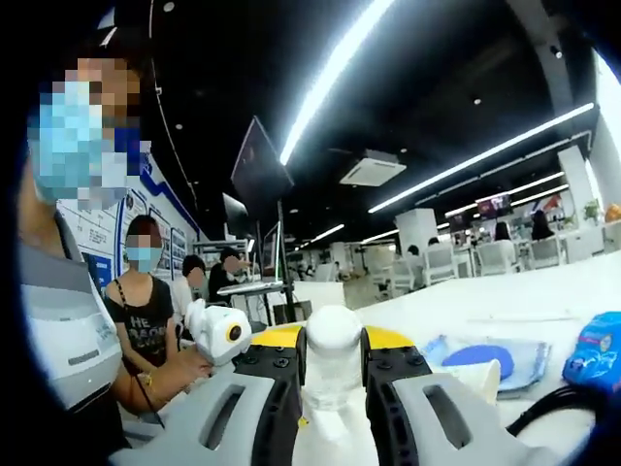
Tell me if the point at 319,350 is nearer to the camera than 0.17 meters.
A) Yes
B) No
A) Yes
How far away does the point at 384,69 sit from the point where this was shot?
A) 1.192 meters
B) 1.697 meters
B) 1.697 meters
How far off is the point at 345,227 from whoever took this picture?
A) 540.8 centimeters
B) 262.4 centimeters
A) 540.8 centimeters
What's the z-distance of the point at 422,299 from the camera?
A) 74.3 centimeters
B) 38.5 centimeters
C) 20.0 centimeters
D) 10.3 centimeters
A) 74.3 centimeters
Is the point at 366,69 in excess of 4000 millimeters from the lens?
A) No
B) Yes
A) No
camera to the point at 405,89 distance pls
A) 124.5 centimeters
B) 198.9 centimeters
B) 198.9 centimeters
